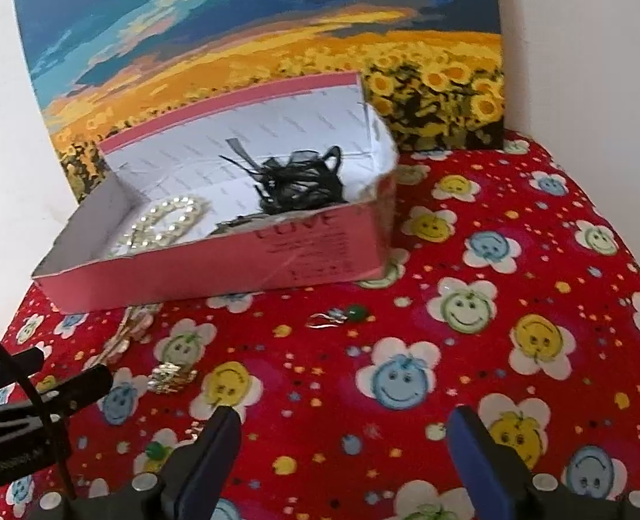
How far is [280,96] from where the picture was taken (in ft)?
0.924

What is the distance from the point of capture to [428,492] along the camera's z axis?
0.364 ft

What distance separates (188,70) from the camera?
11.41 inches

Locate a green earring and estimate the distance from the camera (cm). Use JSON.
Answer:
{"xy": [342, 315], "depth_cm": 18.8}

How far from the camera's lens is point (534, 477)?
6.2cm

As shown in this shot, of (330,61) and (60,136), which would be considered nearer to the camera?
(330,61)

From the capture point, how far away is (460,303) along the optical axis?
17.6 centimetres

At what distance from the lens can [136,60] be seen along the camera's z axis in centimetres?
28.1

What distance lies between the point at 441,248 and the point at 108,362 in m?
0.226

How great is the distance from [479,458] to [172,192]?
36.9 centimetres

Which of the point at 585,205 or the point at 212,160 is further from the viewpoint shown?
the point at 212,160

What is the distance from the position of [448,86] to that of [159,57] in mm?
269

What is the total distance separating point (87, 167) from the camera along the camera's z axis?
349 millimetres

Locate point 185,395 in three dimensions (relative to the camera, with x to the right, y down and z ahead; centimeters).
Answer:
(-7.3, 6.9, 17.0)

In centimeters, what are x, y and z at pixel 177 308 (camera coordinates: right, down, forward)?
(-9.4, 2.9, 22.1)

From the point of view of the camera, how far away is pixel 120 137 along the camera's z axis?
30.8 centimetres

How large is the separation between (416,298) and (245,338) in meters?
0.096

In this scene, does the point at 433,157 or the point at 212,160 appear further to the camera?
the point at 212,160
